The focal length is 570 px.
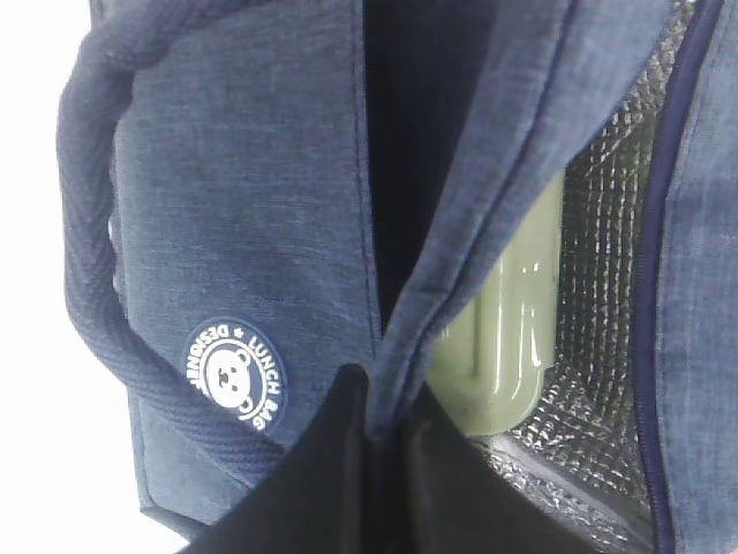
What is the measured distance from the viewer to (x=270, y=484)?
2.97 inches

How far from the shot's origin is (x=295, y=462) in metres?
0.081

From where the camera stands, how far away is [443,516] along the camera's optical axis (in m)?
0.068

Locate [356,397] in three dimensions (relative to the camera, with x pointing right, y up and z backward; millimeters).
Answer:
(-2, -25, -101)

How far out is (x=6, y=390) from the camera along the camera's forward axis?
0.214 meters

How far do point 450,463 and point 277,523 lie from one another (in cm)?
2.7

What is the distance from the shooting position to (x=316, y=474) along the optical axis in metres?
0.078

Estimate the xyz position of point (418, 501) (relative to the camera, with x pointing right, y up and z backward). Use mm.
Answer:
(6, -31, -73)

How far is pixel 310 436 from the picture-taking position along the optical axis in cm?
8.8

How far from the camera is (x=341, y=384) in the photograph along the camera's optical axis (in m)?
0.106

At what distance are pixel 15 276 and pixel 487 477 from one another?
0.650 ft

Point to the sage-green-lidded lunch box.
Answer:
(502,335)

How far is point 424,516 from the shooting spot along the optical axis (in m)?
0.068

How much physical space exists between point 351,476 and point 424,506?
0.012 meters
